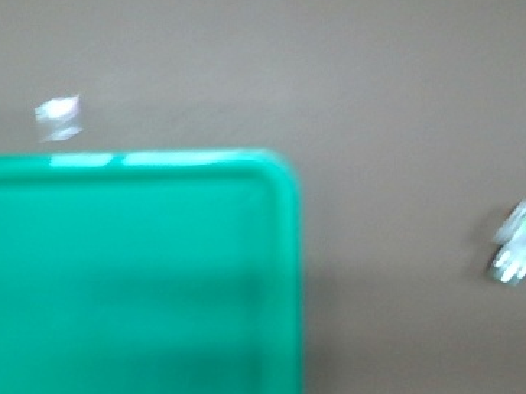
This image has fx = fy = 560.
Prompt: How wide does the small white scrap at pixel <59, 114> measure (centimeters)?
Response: It's about 3.4cm across.

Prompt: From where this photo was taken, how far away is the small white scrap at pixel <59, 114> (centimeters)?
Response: Roughly 45.1cm.

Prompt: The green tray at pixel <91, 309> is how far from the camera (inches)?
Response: Its depth is about 18.8in.

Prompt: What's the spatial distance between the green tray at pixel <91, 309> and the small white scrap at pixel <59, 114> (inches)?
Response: Approximately 6.4in.

